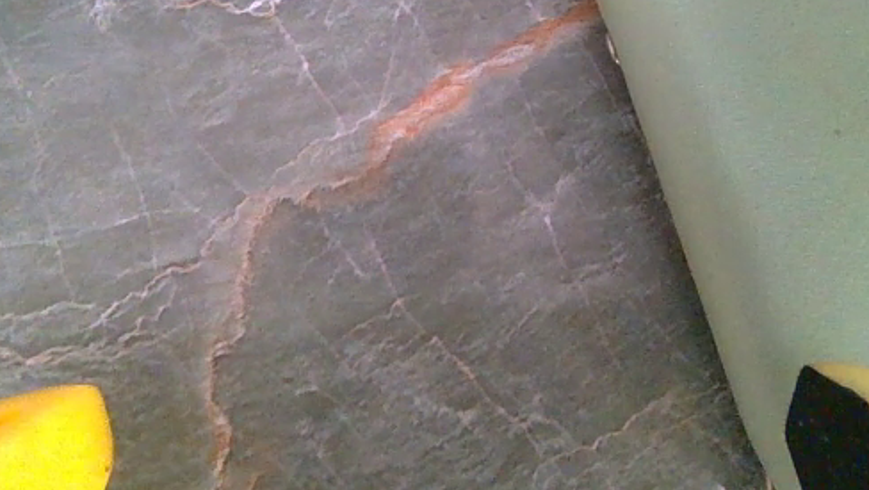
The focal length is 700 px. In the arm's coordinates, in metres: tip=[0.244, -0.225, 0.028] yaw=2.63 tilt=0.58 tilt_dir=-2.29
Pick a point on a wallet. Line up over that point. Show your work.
Wallet: at (809, 16)
Where the gripper would land: (433, 372)
Error right in the picture ≈ 0.056 m
Error up in the picture ≈ 0.054 m
Picture right, in the arm's axes = (cos(yaw), sin(yaw)) = (cos(2.63), sin(2.63)) = (-0.872, 0.490)
Picture up, in the arm's axes = (-sin(yaw), cos(yaw)) = (-0.490, -0.872)
Move = error right × picture right + error up × picture up = 0.056 × (-0.872, 0.490) + 0.054 × (-0.490, -0.872) = (-0.075, -0.020) m
New position = tip + move = (0.244, -0.225) + (-0.075, -0.020) = (0.169, -0.245) m
Distance to move = √((-0.075)² + (-0.020)²) = 0.078 m
Lined up before the move (within 0.02 m)? 0.078 ≥ 0.02, so no
